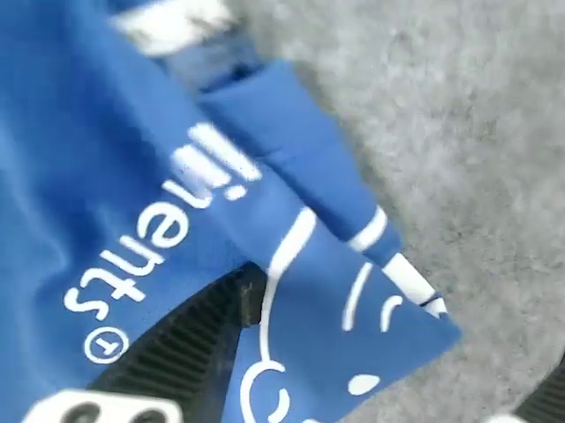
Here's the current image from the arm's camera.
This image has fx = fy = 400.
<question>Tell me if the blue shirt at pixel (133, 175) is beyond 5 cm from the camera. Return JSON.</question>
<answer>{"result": true}</answer>
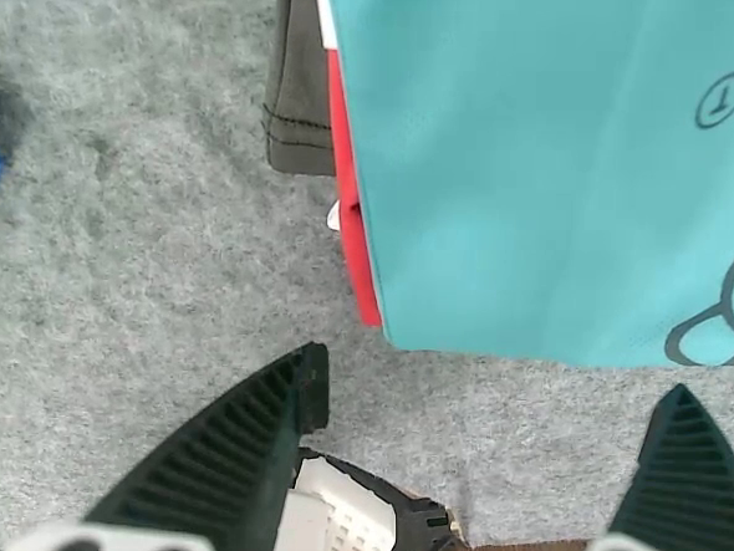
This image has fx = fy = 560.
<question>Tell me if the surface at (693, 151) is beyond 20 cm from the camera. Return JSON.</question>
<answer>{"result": false}</answer>
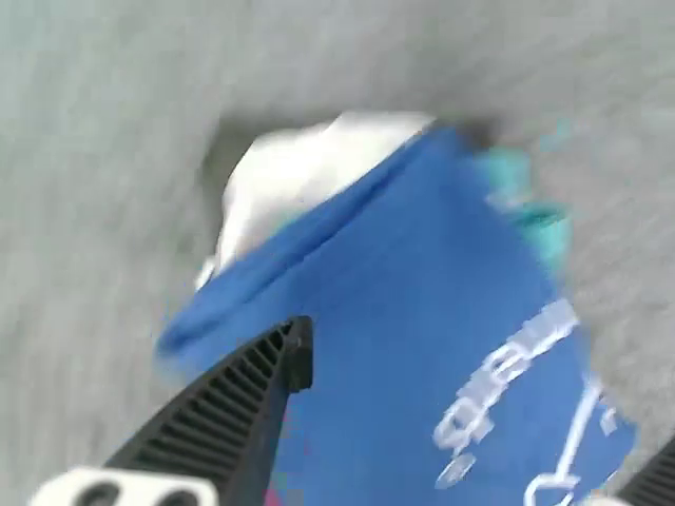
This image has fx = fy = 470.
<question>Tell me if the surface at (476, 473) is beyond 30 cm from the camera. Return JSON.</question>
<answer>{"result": false}</answer>
